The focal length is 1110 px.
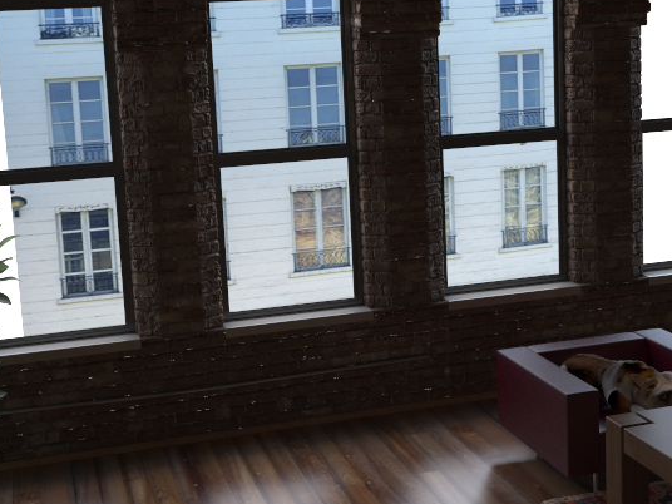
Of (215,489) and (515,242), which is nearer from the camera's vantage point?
(215,489)

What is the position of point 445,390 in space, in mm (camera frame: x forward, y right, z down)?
(7332, 718, 903)

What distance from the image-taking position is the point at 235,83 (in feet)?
22.2

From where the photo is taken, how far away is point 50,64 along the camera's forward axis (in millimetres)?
6455

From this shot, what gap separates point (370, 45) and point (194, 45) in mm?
1095

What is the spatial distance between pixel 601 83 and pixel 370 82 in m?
1.58

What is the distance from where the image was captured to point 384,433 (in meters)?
6.89

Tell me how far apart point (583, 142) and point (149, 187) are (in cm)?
287

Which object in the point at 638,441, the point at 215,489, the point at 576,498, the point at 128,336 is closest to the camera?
the point at 638,441

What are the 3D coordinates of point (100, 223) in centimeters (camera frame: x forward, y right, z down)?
(668, -142, -17)

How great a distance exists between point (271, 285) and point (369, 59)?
155 centimetres

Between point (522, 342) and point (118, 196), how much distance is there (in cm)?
282

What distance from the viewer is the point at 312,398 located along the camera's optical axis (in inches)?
279

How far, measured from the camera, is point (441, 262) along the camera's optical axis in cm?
724

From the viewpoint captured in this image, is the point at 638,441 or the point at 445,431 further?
the point at 445,431

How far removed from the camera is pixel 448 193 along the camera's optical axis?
727 cm

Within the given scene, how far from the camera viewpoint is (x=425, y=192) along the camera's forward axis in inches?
277

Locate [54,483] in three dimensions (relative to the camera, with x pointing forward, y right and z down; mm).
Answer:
(6381, -1598, 1309)

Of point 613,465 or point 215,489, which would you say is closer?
point 613,465

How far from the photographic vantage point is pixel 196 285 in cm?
674

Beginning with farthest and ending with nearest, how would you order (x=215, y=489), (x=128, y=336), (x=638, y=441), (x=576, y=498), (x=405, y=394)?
(x=405, y=394), (x=128, y=336), (x=215, y=489), (x=576, y=498), (x=638, y=441)

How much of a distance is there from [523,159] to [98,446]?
3.28 meters

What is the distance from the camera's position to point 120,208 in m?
6.68
